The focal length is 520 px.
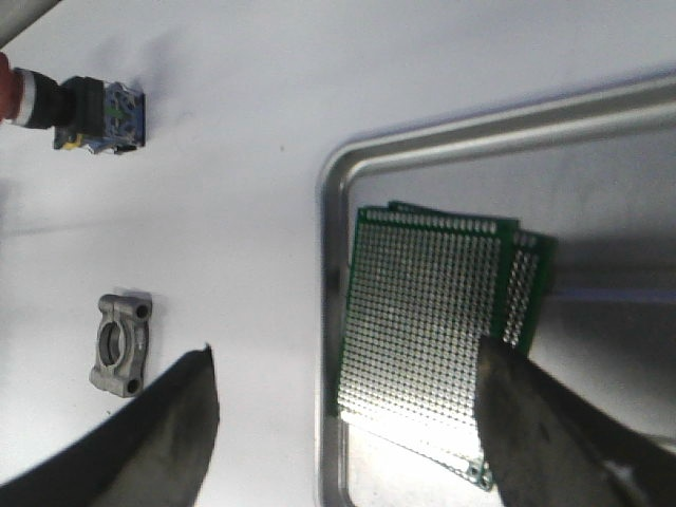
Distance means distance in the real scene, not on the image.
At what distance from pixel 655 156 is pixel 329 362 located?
12.8 centimetres

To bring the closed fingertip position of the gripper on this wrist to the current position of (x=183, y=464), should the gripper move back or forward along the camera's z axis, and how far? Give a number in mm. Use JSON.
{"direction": "back", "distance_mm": 22}

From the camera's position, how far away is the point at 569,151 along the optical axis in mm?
155

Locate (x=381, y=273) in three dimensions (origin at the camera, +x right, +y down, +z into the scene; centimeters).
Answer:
(1.7, 1.2, 19.2)

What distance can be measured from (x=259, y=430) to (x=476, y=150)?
0.498ft

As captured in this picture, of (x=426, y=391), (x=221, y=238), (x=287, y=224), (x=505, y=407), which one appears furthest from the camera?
(x=221, y=238)

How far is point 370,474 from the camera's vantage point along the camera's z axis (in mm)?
192

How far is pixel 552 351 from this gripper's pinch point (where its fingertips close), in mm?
72

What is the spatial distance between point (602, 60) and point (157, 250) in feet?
0.764

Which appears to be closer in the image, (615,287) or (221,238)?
(615,287)

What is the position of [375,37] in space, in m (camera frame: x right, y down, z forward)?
(0.016, -0.080, 0.205)

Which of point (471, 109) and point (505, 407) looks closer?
point (505, 407)

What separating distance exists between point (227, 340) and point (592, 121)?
0.179 meters

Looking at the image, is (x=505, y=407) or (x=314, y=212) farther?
(x=314, y=212)

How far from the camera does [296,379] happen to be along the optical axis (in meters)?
0.221

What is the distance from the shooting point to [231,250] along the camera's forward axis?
0.829 feet

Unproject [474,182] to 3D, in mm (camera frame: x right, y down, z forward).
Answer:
(47, -20, 174)

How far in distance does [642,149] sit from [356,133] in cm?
10.1

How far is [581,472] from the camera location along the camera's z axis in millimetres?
70

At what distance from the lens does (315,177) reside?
0.727ft

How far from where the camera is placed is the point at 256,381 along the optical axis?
23.5cm

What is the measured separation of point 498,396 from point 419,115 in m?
0.117

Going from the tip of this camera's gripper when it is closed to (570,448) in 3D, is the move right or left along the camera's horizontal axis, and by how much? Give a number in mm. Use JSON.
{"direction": "right", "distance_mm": 30}

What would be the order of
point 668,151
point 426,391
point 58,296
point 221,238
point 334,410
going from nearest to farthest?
point 668,151 → point 426,391 → point 334,410 → point 221,238 → point 58,296

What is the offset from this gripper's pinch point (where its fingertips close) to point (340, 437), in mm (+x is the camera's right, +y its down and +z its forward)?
(-1, 43, 84)

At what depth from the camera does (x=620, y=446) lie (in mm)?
73

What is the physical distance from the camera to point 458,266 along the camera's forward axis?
0.171 m
